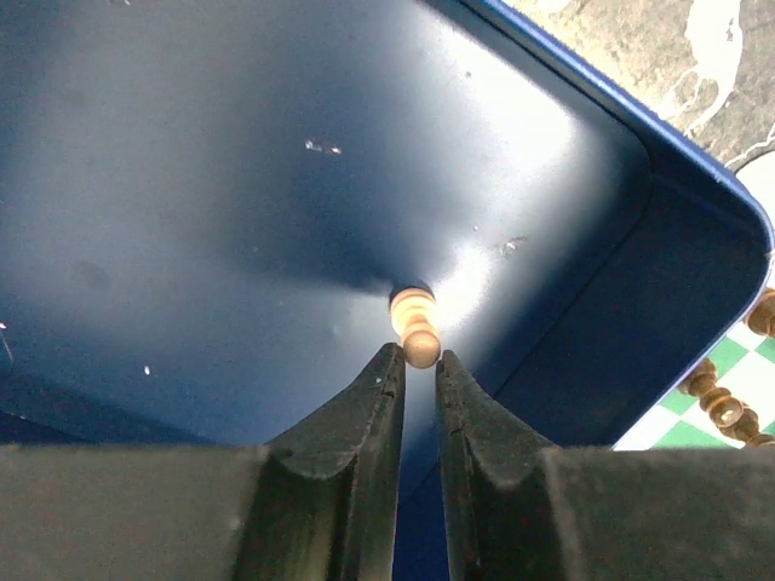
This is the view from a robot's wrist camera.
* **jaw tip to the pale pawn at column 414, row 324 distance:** 10 millimeters
